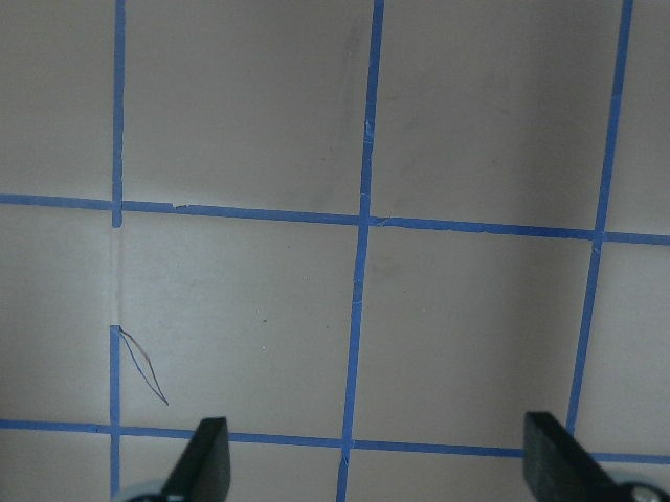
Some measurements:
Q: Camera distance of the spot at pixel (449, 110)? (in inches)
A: 18.7 inches
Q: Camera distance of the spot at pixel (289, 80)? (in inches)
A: 18.5 inches
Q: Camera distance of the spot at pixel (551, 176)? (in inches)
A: 19.1 inches
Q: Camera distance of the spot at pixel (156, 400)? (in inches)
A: 20.3 inches
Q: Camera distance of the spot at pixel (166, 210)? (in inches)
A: 19.1 inches
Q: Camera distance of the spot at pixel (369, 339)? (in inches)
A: 20.0 inches
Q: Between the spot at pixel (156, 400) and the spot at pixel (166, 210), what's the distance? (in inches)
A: 7.9 inches
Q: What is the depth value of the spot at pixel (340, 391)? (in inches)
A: 20.3 inches
